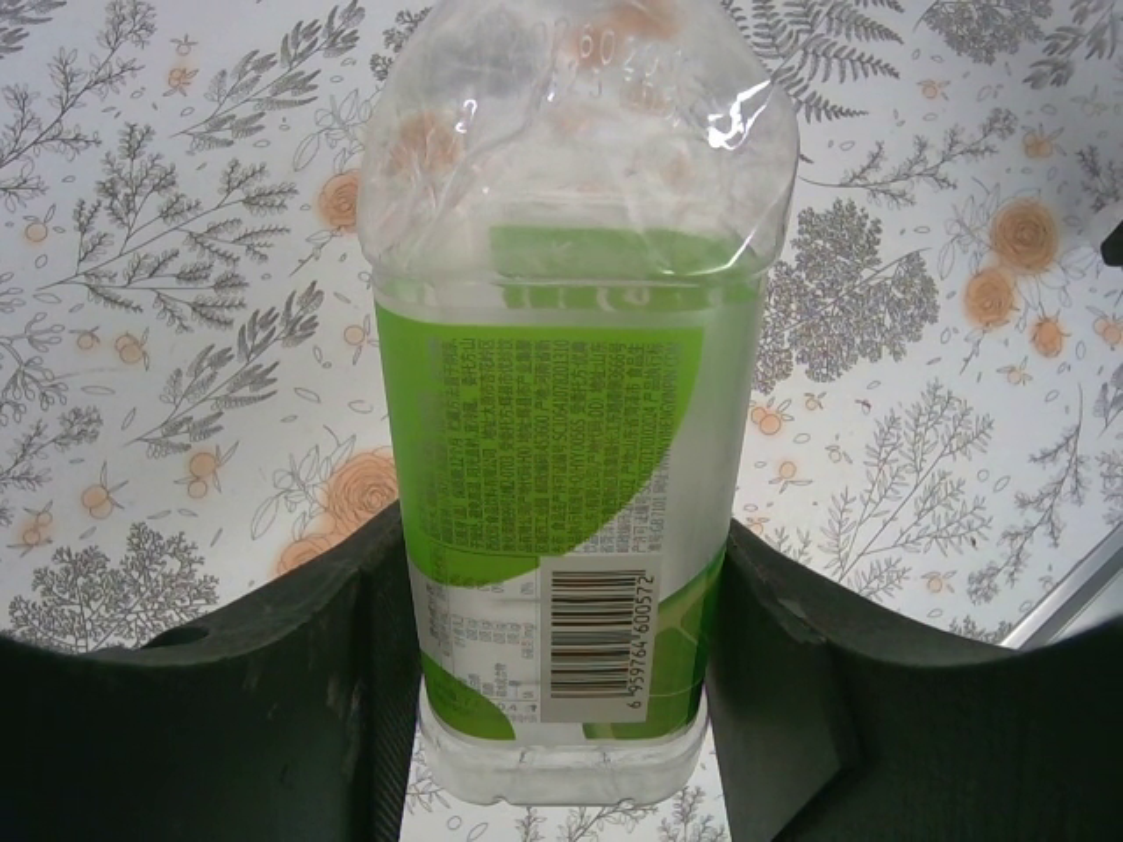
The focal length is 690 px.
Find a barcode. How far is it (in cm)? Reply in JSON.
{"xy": [602, 609], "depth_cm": 10.0}
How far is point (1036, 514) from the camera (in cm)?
35.5
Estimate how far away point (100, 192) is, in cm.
31.4
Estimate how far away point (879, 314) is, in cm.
35.3
